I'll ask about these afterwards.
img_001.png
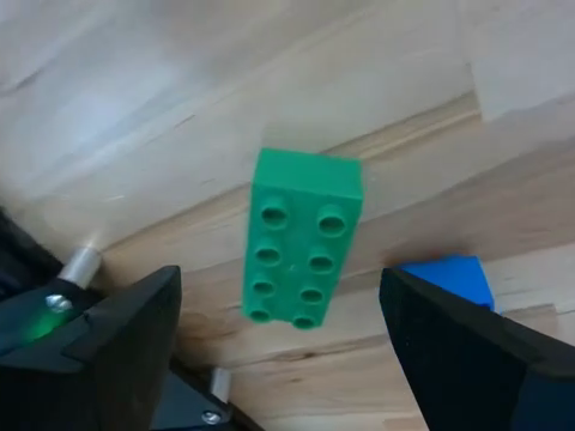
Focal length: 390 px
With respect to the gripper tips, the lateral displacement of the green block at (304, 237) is 0.006 m right.
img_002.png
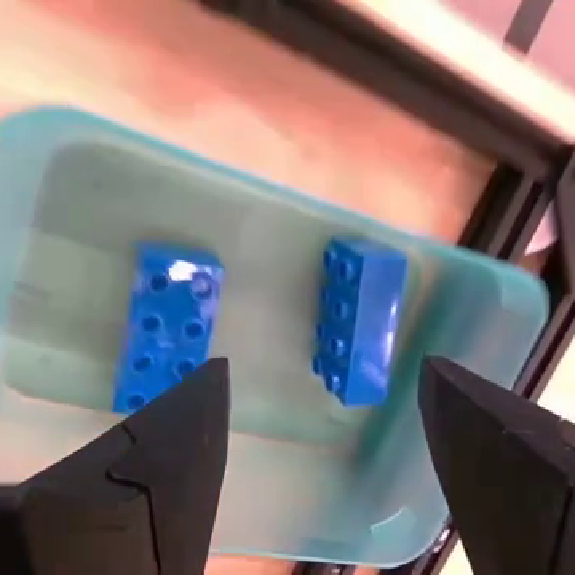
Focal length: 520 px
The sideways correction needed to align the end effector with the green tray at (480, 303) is 0.073 m right.
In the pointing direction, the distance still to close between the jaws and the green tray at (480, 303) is 0.107 m.
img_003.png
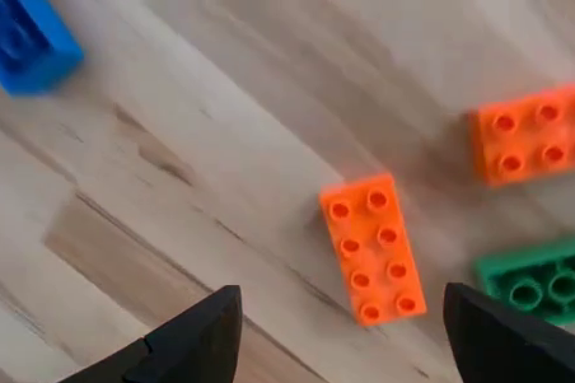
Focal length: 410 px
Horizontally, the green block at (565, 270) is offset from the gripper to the right.
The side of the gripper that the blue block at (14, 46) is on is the left.
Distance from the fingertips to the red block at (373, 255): 0.071 m.
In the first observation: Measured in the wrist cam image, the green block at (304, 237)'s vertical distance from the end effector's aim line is 0.010 m up.
